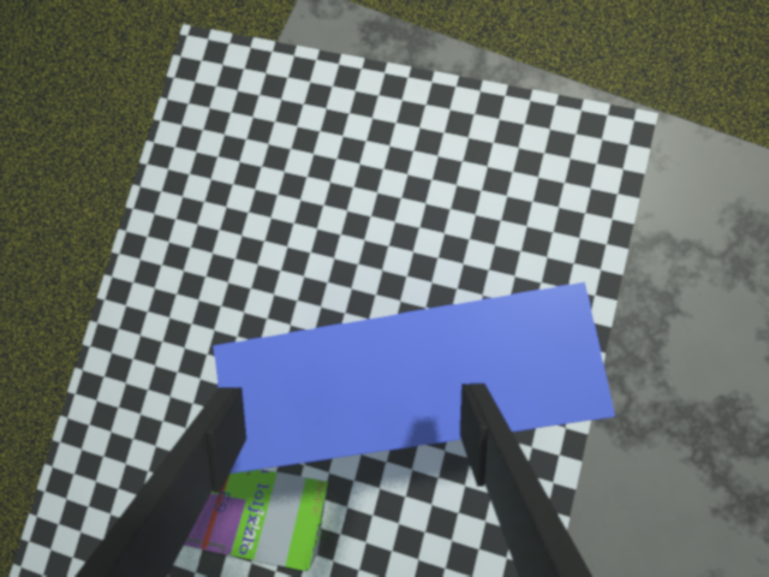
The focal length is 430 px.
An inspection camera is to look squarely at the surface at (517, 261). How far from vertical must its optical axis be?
0 deg

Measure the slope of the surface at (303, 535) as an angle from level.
24 deg

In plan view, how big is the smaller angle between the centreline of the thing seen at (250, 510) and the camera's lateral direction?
8 deg

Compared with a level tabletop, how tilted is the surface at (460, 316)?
0 deg

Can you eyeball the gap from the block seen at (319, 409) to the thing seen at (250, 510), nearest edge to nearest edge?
4.6 cm

